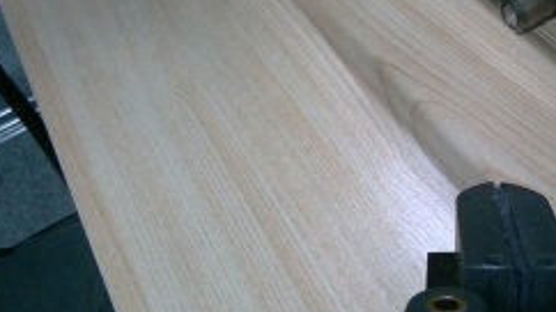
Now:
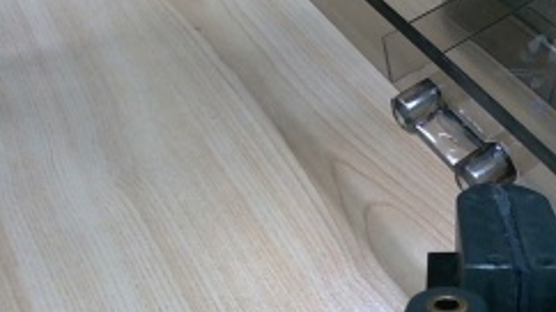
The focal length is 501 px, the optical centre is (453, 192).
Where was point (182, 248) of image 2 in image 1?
[237, 147]
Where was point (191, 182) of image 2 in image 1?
[244, 88]
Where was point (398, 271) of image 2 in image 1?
[446, 164]
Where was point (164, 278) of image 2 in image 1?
[220, 174]
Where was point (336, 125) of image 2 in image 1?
[382, 31]
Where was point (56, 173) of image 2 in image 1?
[121, 84]
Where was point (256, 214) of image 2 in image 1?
[305, 115]
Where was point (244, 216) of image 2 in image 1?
[294, 117]
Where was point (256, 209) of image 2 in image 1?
[305, 111]
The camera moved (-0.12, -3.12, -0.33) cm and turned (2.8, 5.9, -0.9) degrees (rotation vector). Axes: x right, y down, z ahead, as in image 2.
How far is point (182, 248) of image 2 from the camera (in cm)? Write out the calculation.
In image 1: (237, 147)
Lens distortion: small
With the camera's turn undone = (237, 147) rotated by (-2.8, -5.9, 0.9) degrees = (174, 166)
Disparity in y = 166 − 248 = -82 px
Pixels from centre = 166 − 192 = -26 px
Depth = (focal length × move down − pixels from centre × move ahead) ÷ disparity = (501 × (-3.12) − (-26) × (-0.33)) ÷ (-82) = (-1563.12 − 8.58) ÷ (-82) = -1571.7 ÷ (-82) = 19.2 cm
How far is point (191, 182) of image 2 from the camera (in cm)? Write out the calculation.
In image 1: (244, 88)
Lens distortion: small
With the camera's turn undone = (244, 88) rotated by (-2.8, -5.9, 0.9) degrees = (184, 105)
Disparity in y = 105 − 182 = -77 px
Pixels from centre = 105 − 192 = -87 px
Depth = (focal length × move down − pixels from centre × move ahead) ÷ disparity = (501 × (-3.12) − (-87) × (-0.33)) ÷ (-77) = (-1563.12 − 28.71) ÷ (-77) = -1591.83 ÷ (-77) = 20.7 cm
